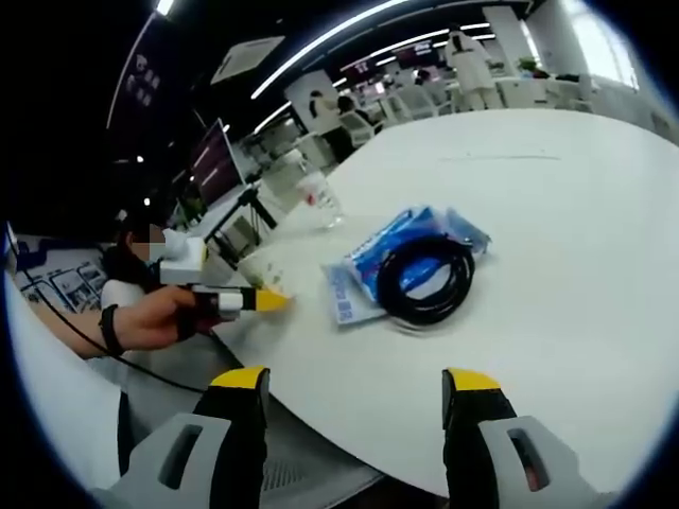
For this image, is the camera closer to the point at (x=466, y=90) or not, when compared with the point at (x=346, y=195)?
No
Find the depth of the point at (x=354, y=312). Use cm. Answer in a sentence.
I'd estimate 26.5 cm.
does the camera sit more than 22 cm from the point at (x=222, y=137)
Yes
